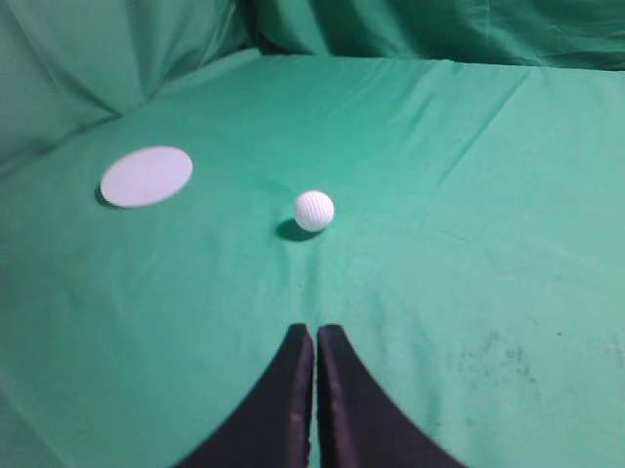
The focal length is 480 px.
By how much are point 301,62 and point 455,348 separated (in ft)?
2.169

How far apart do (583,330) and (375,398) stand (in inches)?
12.46

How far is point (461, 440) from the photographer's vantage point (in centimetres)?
29.9

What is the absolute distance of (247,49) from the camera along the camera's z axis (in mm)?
973

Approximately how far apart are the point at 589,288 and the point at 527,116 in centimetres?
26.4

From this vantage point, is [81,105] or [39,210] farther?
[81,105]

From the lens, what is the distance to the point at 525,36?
672 mm

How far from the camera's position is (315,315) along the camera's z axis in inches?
15.84

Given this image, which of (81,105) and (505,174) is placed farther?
(81,105)

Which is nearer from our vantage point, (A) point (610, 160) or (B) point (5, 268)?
(A) point (610, 160)

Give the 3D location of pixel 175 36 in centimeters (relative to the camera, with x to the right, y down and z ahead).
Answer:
(-25.3, -32.8, 87.4)

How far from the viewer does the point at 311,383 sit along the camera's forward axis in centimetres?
9.4

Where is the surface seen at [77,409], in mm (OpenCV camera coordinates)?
(-186, 152, 380)

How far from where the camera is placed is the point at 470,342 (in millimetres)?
351

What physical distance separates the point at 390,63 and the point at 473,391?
582 millimetres

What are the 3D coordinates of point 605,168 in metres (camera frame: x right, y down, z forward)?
(0.279, -0.047, 0.463)

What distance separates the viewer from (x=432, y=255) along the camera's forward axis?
0.425 meters

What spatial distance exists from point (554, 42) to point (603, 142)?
22.9cm

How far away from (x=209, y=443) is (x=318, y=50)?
0.882m

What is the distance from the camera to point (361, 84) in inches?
29.19

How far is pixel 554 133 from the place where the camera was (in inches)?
20.68

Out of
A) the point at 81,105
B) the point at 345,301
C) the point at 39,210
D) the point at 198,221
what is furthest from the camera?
the point at 81,105

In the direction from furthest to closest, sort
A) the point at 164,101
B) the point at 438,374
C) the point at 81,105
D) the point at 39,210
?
the point at 164,101 > the point at 81,105 > the point at 39,210 > the point at 438,374
